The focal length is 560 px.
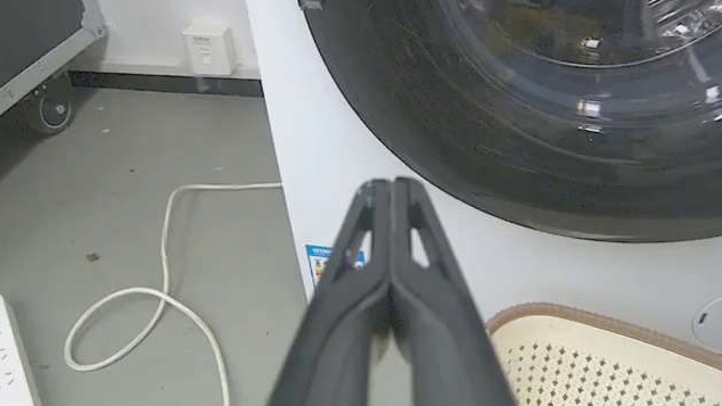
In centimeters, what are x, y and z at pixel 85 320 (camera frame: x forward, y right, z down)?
(78.9, -37.3, 15.9)

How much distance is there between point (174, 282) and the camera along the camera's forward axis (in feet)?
2.701

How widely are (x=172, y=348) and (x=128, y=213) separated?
12.48 inches

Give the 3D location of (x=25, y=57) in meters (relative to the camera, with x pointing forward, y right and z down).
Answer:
(1.010, -0.603, -0.262)

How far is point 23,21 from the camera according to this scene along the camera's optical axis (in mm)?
995

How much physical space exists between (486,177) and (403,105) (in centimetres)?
9.5

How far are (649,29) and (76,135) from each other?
1.111m

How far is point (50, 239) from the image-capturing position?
930 millimetres

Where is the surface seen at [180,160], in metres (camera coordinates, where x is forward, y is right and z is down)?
(1.069, -0.340, -0.080)

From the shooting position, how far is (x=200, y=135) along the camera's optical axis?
3.694 feet

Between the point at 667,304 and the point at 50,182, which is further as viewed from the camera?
the point at 50,182

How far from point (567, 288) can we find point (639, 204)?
0.580 ft

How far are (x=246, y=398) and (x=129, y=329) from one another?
20.9 centimetres

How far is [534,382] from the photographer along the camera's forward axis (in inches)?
23.39

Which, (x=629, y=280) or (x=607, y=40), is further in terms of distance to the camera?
(x=629, y=280)

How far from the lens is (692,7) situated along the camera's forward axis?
0.404 metres

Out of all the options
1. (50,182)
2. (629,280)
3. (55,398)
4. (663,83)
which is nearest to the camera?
(663,83)

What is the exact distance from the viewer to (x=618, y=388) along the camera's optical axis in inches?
21.52

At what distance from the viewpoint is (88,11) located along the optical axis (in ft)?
3.772

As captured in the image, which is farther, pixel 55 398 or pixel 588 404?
pixel 55 398

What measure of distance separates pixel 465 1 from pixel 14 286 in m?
0.783

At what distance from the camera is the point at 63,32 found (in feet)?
3.575

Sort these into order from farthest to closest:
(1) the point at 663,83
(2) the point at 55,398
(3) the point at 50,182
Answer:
(3) the point at 50,182 > (2) the point at 55,398 > (1) the point at 663,83
